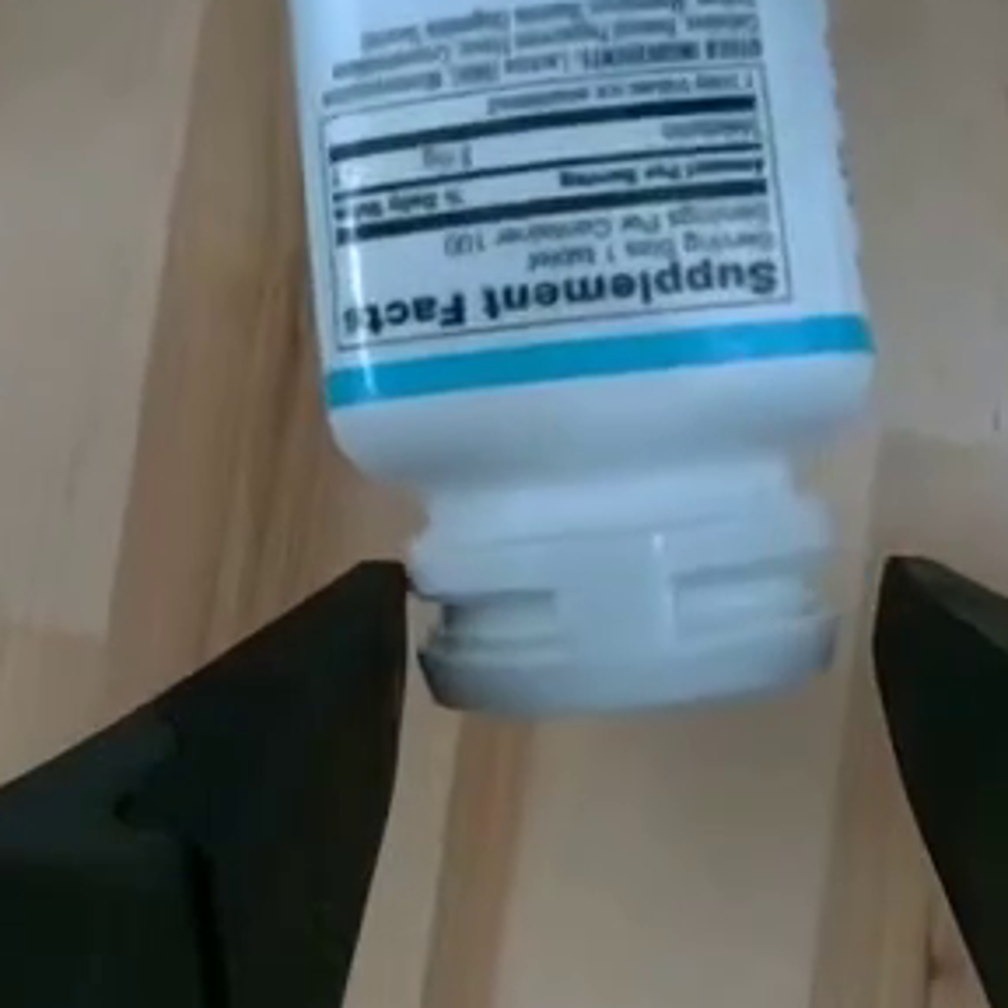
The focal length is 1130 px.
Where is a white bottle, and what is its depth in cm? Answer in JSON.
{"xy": [593, 334], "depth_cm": 9.1}
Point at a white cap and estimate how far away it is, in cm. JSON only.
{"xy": [610, 617], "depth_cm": 9.0}
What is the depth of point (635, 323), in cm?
9.1
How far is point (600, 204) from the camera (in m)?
0.092
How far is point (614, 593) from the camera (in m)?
0.090
